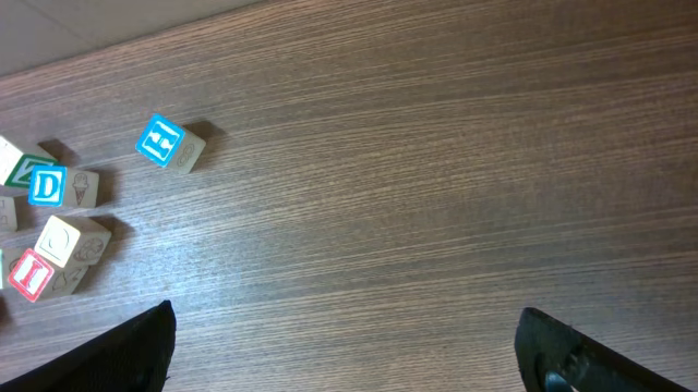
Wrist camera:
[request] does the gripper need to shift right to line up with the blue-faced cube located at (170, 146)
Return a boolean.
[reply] false
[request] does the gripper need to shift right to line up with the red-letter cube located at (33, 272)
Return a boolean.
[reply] false
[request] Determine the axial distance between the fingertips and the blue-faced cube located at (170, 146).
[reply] approximately 6.7 in
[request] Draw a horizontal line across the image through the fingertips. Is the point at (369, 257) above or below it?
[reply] above
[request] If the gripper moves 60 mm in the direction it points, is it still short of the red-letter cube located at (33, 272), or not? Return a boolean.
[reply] true
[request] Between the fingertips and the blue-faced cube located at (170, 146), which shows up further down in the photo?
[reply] the fingertips
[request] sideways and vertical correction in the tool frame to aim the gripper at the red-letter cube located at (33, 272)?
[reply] 9.0 in to the left, then 3.4 in down
